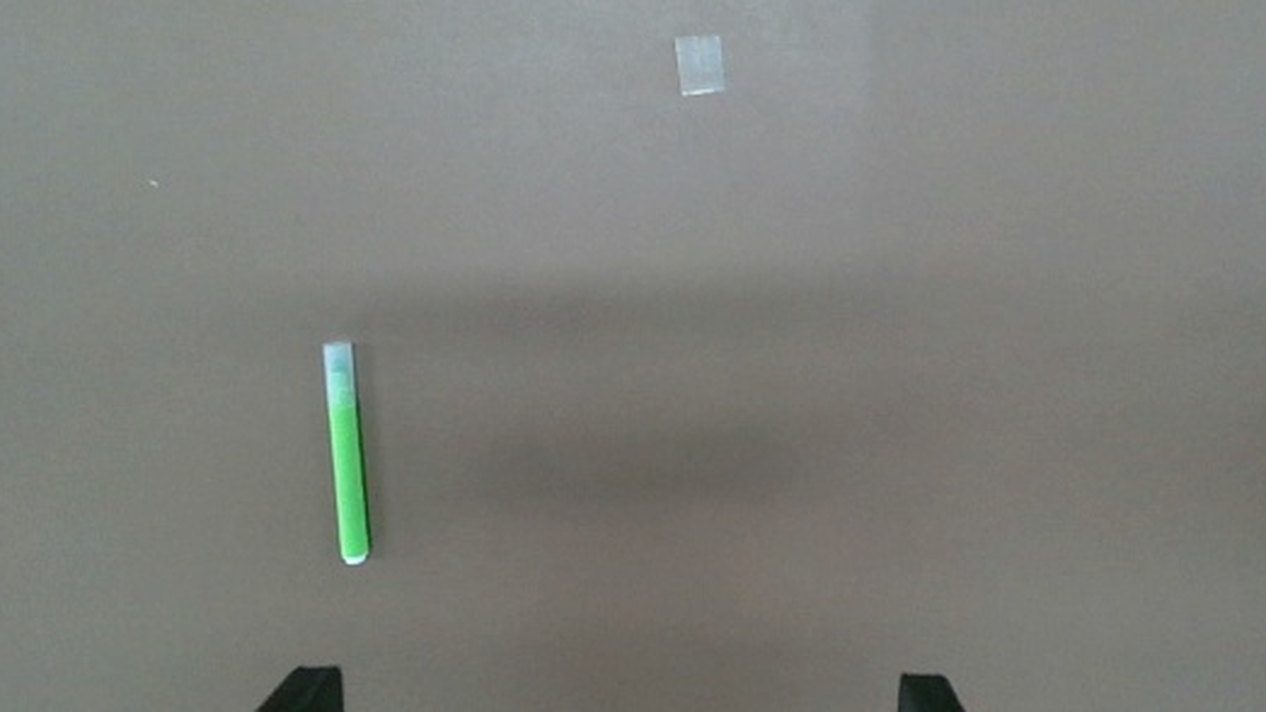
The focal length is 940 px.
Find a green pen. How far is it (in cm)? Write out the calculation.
Position in the image: (340, 352)
Endpoints: (337, 342), (356, 564)
Apparent span = sqrt((356 - 337)**2 + (564 - 342)**2) = 223 px
Actual span ~ 13.3 cm
Depth = focal length * actual span / apparent span = 940 * 13.3 / 223 = 56.1 cm
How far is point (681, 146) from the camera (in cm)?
51.8
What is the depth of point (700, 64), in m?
0.509
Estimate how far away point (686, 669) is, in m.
0.584
